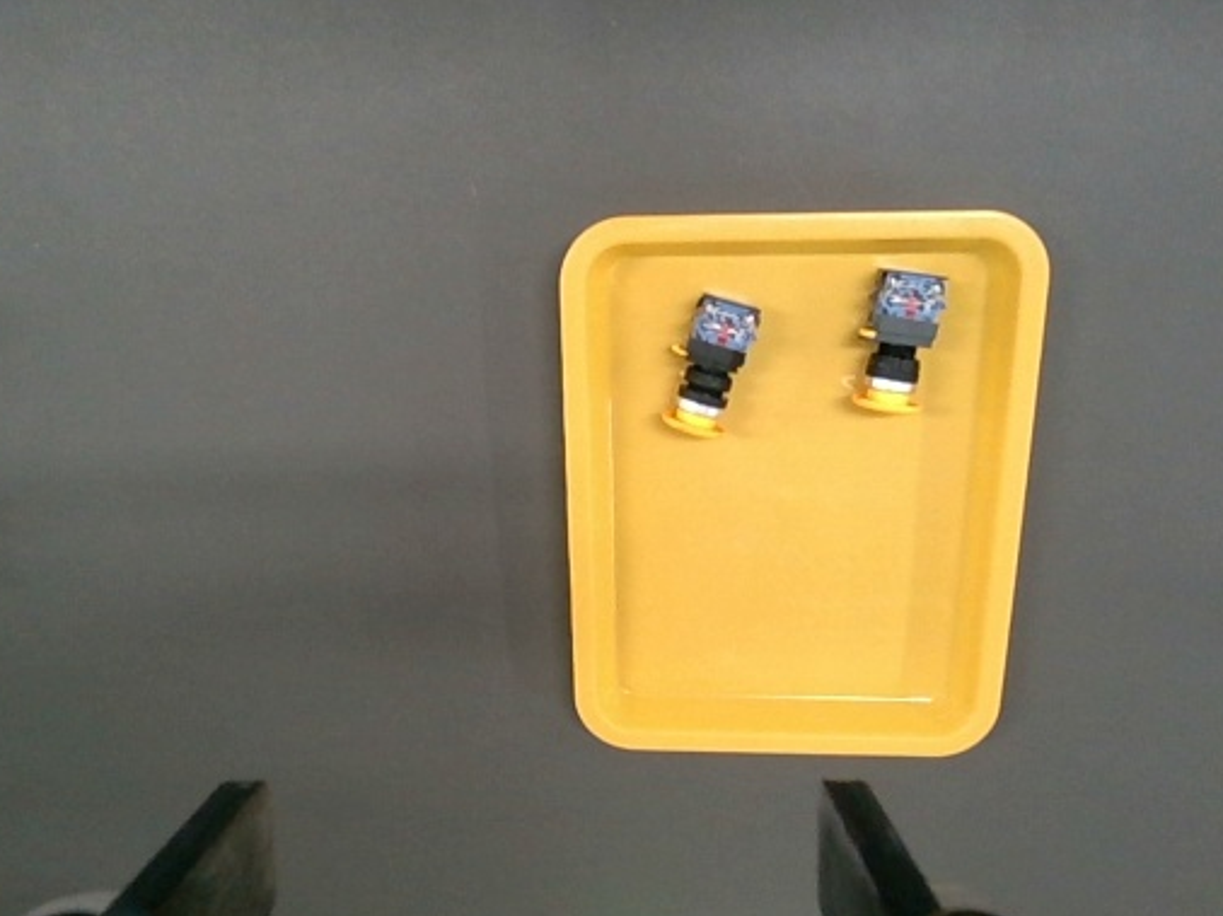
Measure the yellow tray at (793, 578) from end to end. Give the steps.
Physical span ~ 33.7 cm
Opposite edges: (804, 216), (804, 752)
Span in pixels = 752 - 216 = 536 px
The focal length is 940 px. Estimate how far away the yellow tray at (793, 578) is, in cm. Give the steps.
Depth = focal length * physical span / span in pixels = 940 * 33.7 / 536 = 59.1 cm
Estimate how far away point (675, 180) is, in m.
0.530
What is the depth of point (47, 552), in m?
0.640
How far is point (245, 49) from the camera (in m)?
0.530
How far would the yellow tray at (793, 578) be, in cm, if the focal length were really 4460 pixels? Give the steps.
Depth = focal length * physical span / span in pixels = 4460 * 33.7 / 536 = 280.4 cm
